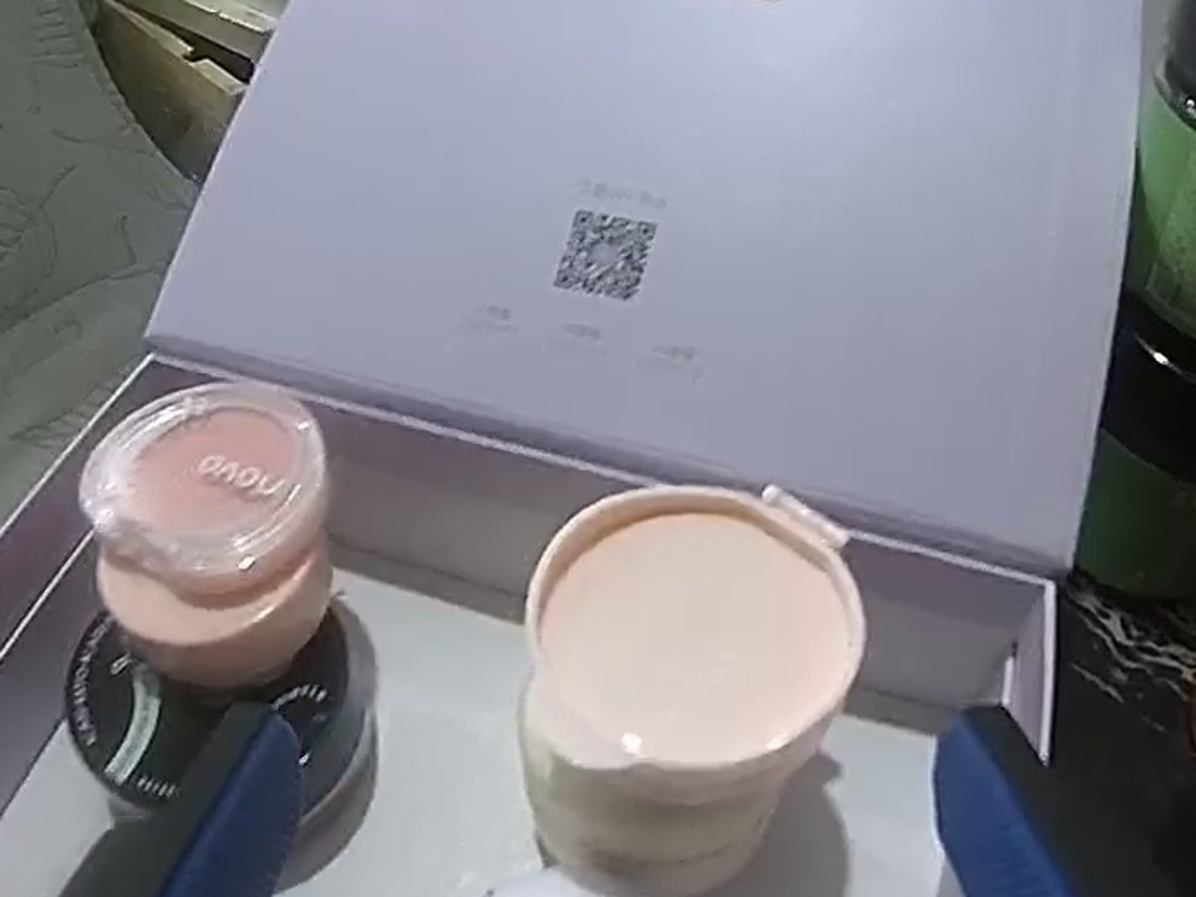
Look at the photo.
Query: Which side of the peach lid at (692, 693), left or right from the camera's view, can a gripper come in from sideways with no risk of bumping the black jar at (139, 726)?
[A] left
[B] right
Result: B
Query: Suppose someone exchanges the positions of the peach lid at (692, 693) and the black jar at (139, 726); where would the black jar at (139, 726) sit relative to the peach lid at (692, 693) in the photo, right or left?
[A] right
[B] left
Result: A
